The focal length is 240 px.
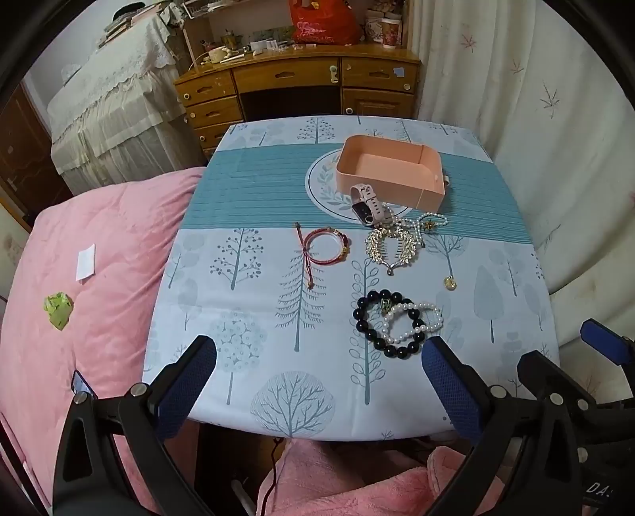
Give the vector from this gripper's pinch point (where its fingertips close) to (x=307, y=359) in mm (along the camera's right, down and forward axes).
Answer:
(-10, 74, 153)

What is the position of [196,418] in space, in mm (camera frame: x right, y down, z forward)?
(-160, 199, 253)

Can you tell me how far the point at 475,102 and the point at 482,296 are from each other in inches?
23.54

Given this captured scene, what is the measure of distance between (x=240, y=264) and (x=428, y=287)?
0.890 ft

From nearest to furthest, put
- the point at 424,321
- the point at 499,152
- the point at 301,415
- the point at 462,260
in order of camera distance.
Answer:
the point at 301,415 → the point at 424,321 → the point at 462,260 → the point at 499,152

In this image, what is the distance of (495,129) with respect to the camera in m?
0.431

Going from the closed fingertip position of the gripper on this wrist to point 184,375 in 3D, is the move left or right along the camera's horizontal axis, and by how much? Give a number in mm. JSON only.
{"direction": "left", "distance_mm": 49}

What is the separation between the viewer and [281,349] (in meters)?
0.291

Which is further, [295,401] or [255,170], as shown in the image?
[255,170]

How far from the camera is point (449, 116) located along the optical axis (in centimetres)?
62.8

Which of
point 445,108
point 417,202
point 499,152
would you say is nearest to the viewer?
point 417,202

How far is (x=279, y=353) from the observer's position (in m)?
0.289

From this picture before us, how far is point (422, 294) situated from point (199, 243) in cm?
35.5

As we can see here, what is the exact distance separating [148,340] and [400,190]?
459mm

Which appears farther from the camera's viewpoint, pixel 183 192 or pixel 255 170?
pixel 183 192

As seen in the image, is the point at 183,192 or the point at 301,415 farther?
the point at 183,192

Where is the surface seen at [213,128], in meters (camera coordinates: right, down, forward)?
(-0.568, -0.779, 1.101)

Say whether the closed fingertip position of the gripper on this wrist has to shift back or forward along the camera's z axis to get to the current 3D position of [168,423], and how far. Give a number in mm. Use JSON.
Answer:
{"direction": "back", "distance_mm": 71}

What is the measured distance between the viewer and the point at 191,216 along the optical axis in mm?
409

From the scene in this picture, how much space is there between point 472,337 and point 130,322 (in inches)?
27.14

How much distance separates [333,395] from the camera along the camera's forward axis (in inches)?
10.24

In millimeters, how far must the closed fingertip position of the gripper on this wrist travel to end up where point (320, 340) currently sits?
171

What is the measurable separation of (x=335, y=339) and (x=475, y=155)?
1.716ft

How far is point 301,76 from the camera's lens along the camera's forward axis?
837 mm

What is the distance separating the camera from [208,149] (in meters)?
1.231

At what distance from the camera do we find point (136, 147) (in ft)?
3.432

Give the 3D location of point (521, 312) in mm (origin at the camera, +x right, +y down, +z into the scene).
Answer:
(318, 66, 275)
